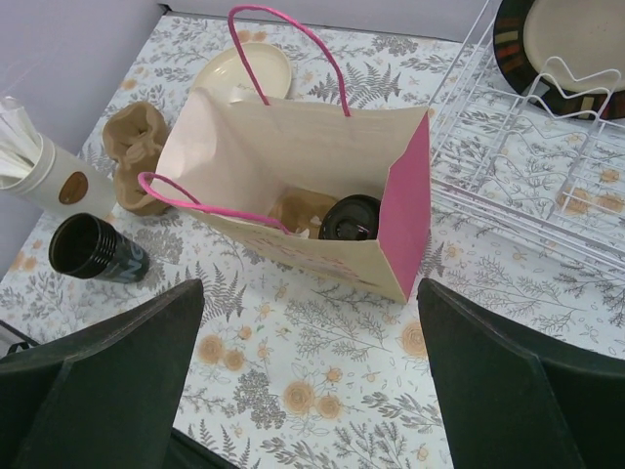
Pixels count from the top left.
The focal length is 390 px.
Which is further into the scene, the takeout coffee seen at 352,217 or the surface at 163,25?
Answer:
The surface at 163,25.
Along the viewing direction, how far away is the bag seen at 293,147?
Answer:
39.9 centimeters.
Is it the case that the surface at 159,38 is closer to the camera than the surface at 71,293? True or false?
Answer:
False.
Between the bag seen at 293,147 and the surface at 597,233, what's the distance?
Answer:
38.6 centimeters.
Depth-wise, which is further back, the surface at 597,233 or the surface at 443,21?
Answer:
The surface at 443,21.
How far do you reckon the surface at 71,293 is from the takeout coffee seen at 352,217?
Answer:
52.7 centimeters.
